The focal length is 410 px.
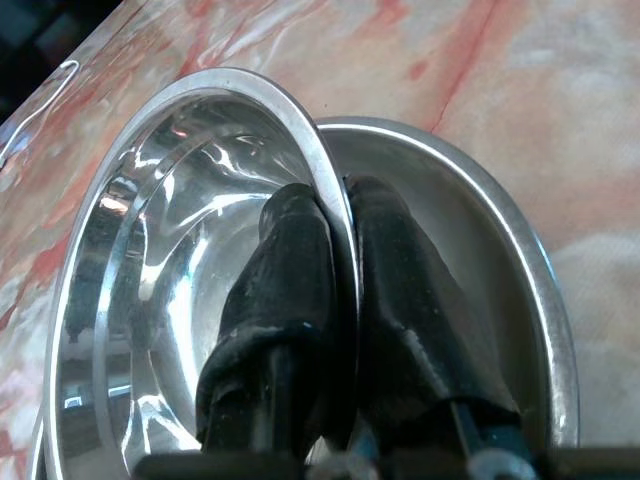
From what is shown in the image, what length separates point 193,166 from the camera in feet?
0.501

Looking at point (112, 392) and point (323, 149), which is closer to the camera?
point (323, 149)

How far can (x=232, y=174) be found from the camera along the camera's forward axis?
0.488ft

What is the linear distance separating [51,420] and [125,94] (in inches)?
15.00

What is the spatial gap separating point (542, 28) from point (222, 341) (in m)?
0.192

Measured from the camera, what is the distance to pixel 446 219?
0.122 meters

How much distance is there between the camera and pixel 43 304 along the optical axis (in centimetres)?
29.3

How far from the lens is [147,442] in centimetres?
14.7

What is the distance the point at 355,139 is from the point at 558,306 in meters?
0.081

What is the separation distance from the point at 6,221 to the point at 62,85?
0.283m

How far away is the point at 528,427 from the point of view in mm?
88

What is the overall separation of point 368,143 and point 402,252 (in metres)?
0.084

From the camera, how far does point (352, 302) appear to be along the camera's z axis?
0.066m

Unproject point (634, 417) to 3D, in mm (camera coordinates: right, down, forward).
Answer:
(71, 41, 90)

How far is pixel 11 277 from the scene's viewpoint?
1.164 ft

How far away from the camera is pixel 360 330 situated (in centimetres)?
6.3

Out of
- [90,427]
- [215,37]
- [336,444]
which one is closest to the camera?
[336,444]

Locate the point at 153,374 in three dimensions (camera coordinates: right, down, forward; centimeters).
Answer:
(-6.7, 5.5, 16.1)

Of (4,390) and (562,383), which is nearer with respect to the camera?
(562,383)

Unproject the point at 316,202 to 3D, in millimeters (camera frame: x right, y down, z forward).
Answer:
(-1, -7, 78)

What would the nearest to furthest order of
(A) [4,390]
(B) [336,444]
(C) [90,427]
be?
(B) [336,444]
(C) [90,427]
(A) [4,390]

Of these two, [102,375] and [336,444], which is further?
[102,375]
